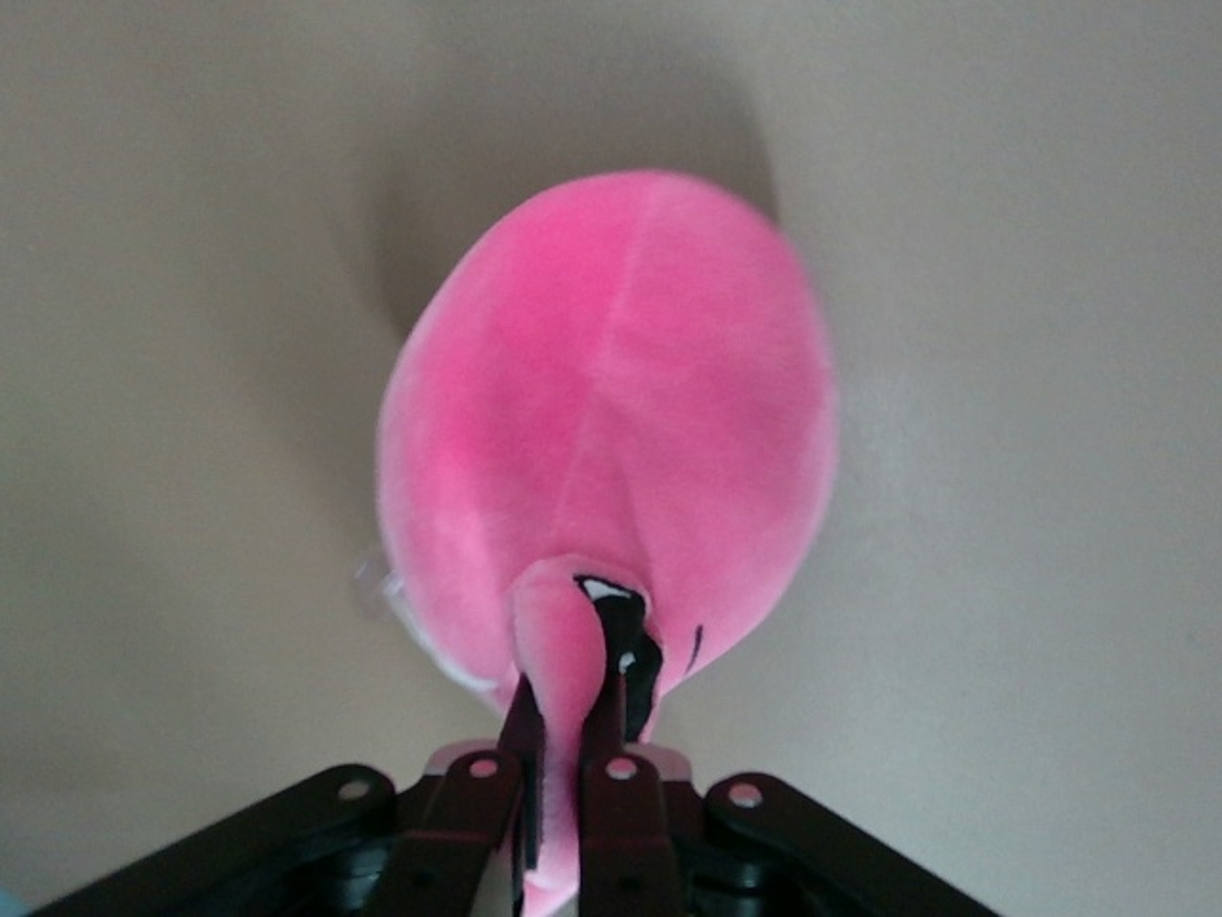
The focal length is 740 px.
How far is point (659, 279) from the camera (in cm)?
18.9
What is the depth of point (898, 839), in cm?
47.1
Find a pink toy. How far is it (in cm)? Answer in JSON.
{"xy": [608, 411], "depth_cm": 17.6}
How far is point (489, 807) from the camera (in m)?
0.107
